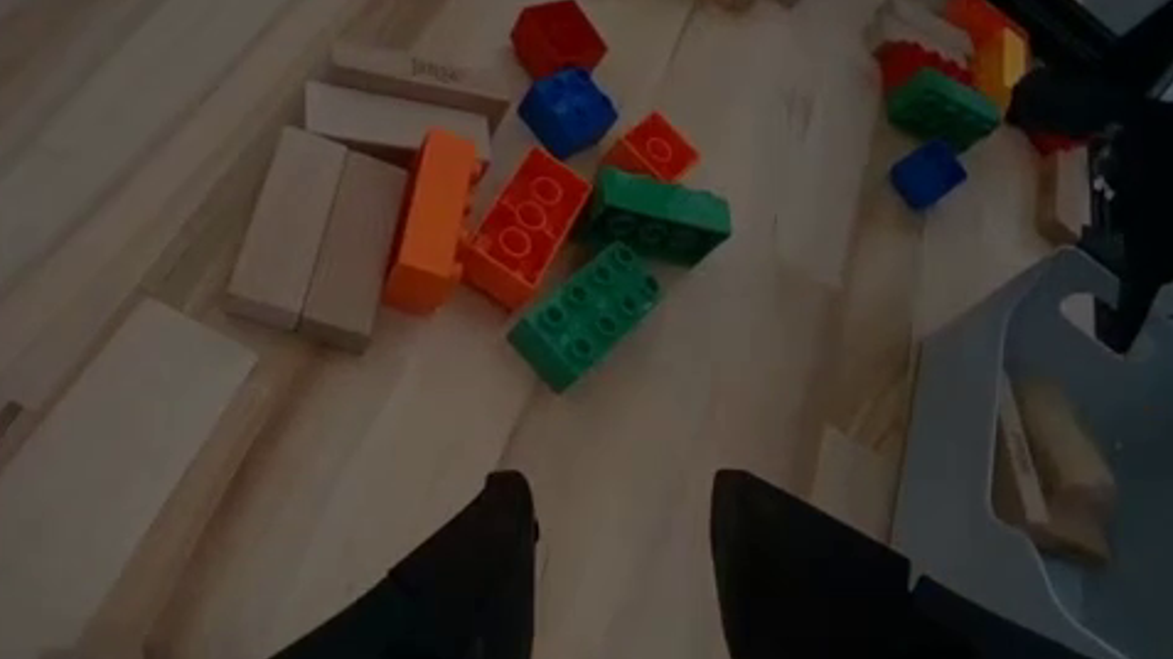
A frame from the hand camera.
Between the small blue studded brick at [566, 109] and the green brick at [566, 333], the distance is 11 cm.
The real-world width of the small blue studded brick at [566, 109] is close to 4 cm.
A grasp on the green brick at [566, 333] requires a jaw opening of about 3 cm.
